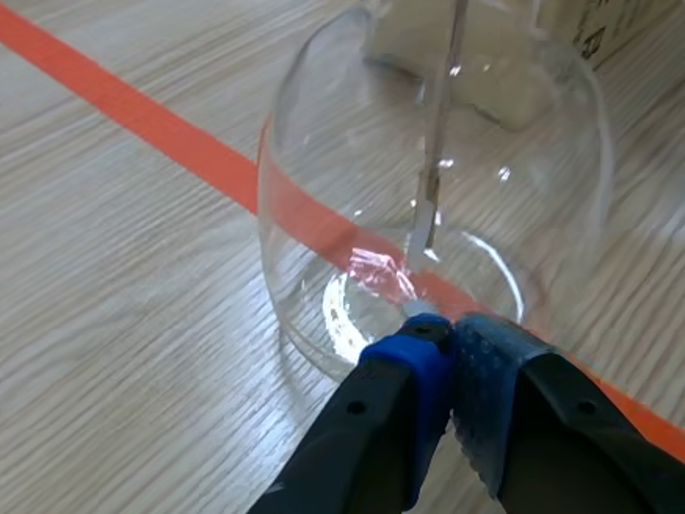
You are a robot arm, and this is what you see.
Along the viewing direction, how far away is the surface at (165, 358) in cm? About 19.4 cm
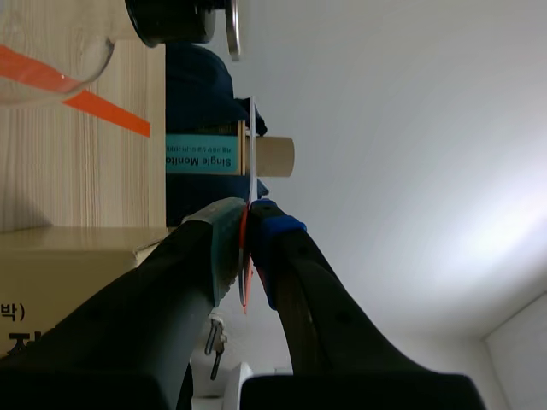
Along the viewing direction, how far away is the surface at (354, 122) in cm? About 105.4 cm
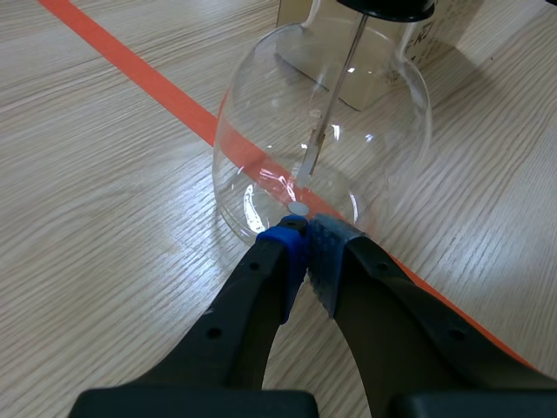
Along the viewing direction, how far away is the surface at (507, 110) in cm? About 29.5 cm
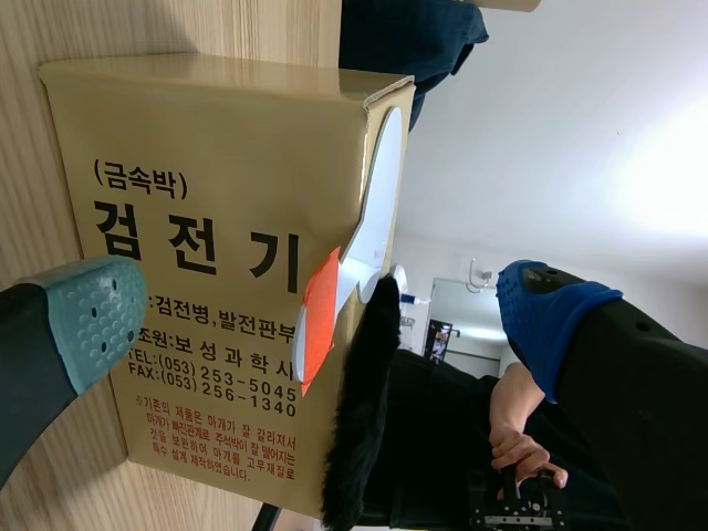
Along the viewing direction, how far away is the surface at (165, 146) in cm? About 12.7 cm
